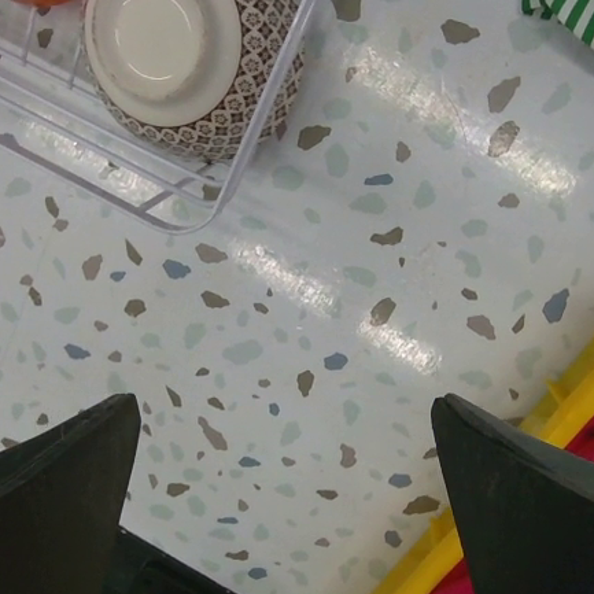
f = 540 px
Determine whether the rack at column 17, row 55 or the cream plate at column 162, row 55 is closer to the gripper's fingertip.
cream plate

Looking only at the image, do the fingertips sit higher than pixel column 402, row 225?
no

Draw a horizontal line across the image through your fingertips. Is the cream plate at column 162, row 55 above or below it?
above

